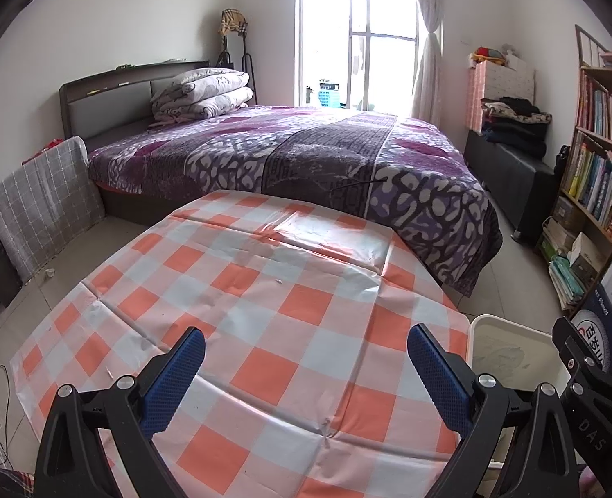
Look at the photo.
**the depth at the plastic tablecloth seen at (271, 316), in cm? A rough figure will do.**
31

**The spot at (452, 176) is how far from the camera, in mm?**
503

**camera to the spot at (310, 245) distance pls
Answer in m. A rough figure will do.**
0.41

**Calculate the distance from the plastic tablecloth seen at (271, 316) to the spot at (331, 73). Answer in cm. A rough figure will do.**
274

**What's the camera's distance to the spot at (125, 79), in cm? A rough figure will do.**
116

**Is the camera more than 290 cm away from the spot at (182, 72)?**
no

